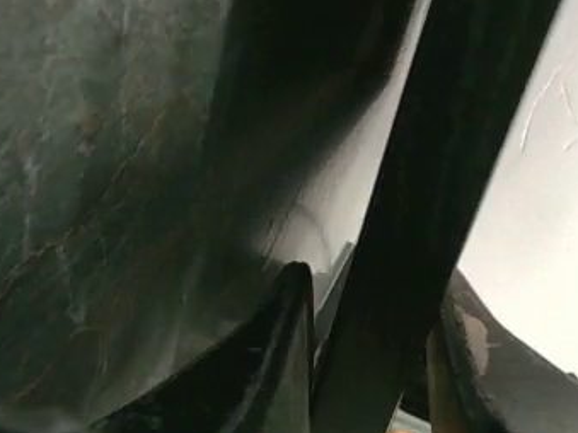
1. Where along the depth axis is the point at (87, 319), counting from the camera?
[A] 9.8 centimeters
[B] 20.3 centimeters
A
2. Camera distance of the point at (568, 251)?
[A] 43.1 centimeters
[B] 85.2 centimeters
B
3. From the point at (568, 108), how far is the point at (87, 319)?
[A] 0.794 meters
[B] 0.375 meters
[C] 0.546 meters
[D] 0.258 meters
A
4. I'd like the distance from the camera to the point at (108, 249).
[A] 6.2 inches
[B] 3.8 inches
B
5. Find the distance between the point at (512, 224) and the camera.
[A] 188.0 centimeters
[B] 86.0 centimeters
B
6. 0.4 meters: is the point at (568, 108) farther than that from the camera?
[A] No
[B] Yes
B
